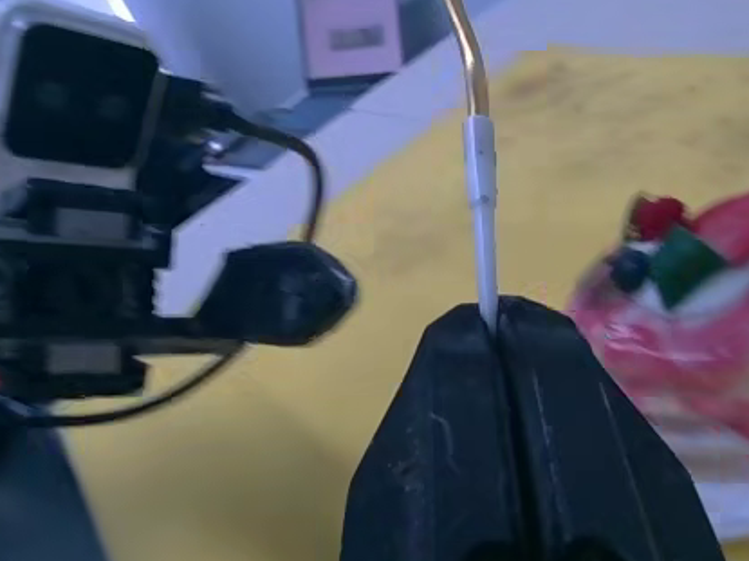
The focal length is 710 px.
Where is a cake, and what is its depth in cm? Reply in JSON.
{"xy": [706, 314], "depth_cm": 21.3}
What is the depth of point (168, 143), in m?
0.240
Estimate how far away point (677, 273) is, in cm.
22.0
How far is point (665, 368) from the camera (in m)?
0.218
